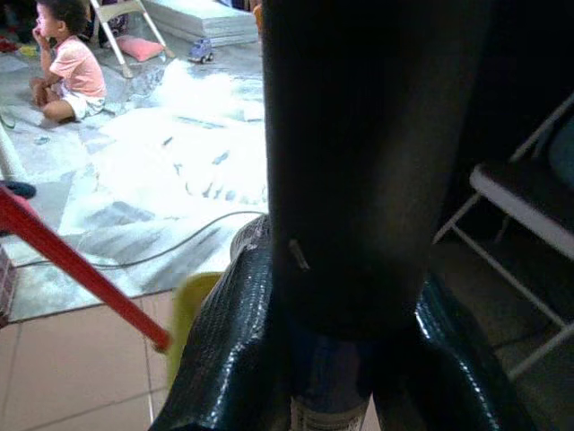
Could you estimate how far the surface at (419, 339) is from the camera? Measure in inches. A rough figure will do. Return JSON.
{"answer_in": 2}
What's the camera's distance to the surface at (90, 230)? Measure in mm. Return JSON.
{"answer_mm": 1235}
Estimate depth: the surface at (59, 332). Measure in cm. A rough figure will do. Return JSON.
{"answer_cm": 94}
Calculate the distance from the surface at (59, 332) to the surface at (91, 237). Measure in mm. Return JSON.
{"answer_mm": 358}
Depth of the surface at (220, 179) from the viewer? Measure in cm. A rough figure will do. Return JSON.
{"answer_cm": 154}
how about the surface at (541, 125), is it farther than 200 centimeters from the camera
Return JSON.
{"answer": false}
